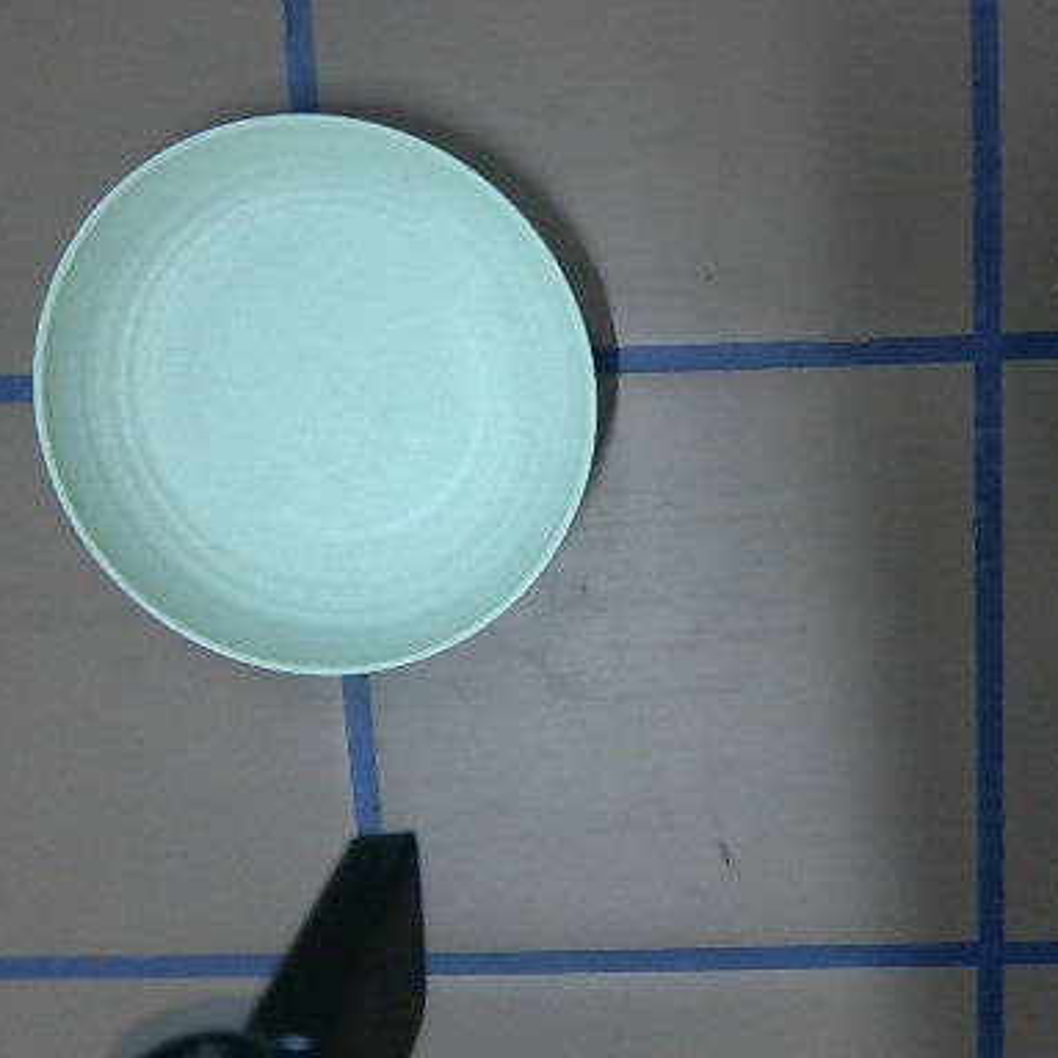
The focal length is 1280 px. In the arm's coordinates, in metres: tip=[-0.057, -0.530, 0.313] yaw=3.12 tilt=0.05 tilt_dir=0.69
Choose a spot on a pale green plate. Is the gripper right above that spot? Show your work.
Pale green plate: at (319, 388)
Going straight down, the gripper lands at: (770, 435)
Error right in the picture ≈ -0.166 m
Error up in the picture ≈ 0.019 m
Picture right, in the arm's axes = (cos(yaw), sin(yaw)) = (cos(3.12), sin(3.12)) = (-1.000, 0.022)
Picture up, in the arm's axes = (-sin(yaw), cos(yaw)) = (-0.022, -1.000)
Move = error right × picture right + error up × picture up = -0.166 × (-1.000, 0.022) + 0.019 × (-0.022, -1.000) = (0.166, -0.023) m
New position = tip + move = (-0.057, -0.530) + (0.166, -0.023) = (0.109, -0.553) m
Distance to move = √(0.166² + (-0.023)²) = 0.168 m
Lined up (within 0.02 m)? 0.168 ≥ 0.02, so no
